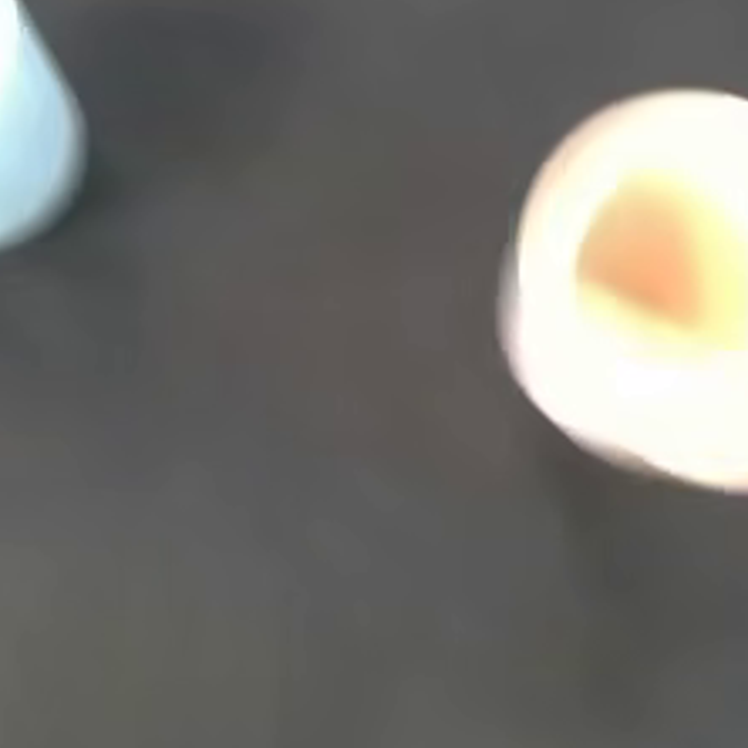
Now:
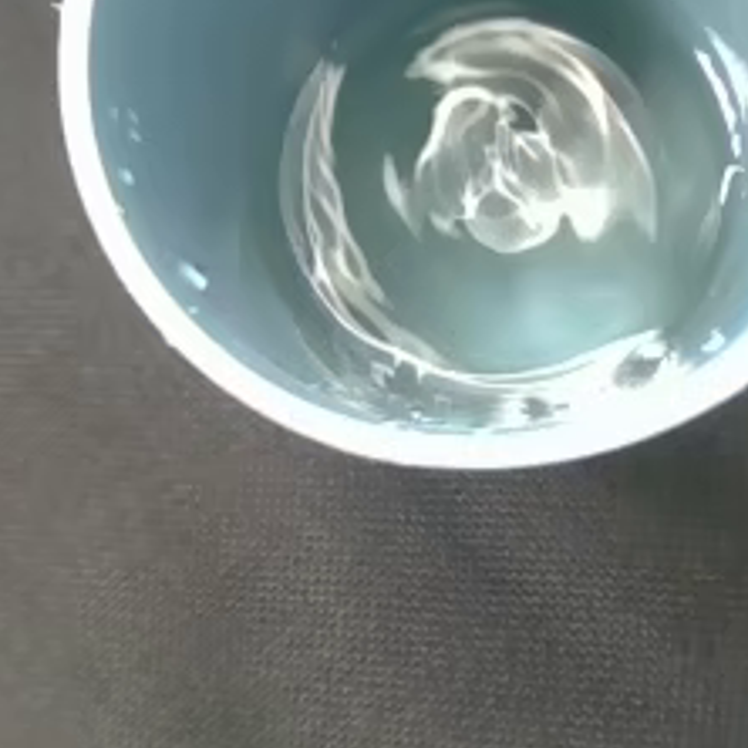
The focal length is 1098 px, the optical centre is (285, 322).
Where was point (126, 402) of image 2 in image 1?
out of view
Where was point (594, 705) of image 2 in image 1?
[53, 370]
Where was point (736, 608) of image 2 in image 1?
[109, 300]
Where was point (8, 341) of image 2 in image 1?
out of view
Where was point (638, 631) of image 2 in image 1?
[66, 326]
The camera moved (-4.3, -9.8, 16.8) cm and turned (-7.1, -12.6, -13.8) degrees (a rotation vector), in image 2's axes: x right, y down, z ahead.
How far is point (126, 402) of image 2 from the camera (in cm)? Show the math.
Same point in image 1: out of view, so can't triangulate
Depth by eye ~ 20.0 cm
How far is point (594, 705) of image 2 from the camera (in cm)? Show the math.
Same point in image 1: (53, 370)
Lens distortion: small
Without the rotation = (53, 370) rotated by (7.1, 12.6, 13.8) degrees = (307, 208)
Shift in y = 208 - 705 = -497 px
Pixels from centre = 208 - 322 = -114 px
Depth = (focal length * move down - pixels from centre * move ahead) / shift = (1098 * (-9.8) - (-114) * 16.8) / (-497) = (-10760.4 - (-1915.2)) / (-497) = -8845.2 / (-497) = 17.8 cm
